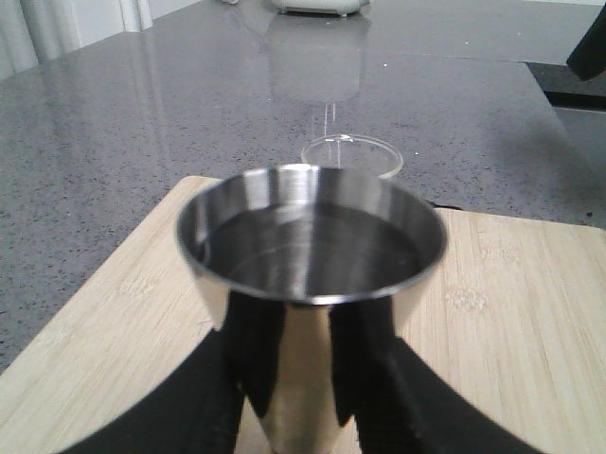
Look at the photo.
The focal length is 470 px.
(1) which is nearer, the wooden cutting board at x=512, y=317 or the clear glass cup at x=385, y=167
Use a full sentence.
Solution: Of the wooden cutting board at x=512, y=317 and the clear glass cup at x=385, y=167, nearest the camera position is the wooden cutting board.
